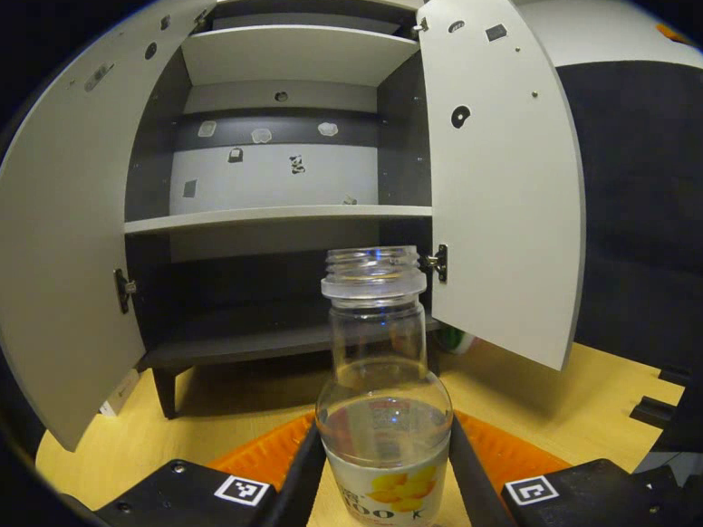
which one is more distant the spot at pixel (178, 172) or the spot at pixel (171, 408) spot at pixel (178, 172)
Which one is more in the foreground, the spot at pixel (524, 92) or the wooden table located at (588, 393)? spot at pixel (524, 92)
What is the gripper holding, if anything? A clear bottle without a cap.
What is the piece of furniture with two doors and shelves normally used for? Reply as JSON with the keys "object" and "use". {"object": "cabinet", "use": "storing things"}
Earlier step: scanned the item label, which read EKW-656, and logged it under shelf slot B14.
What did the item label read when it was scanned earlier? EKW-656
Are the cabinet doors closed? No, they're open.
